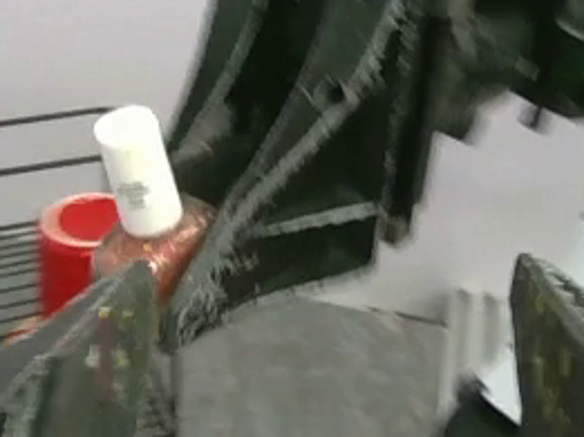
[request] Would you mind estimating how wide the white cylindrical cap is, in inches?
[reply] 0.6 in wide.
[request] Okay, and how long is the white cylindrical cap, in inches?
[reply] 1.3 in or so.
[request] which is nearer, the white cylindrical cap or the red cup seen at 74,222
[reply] The closer one is the white cylindrical cap.
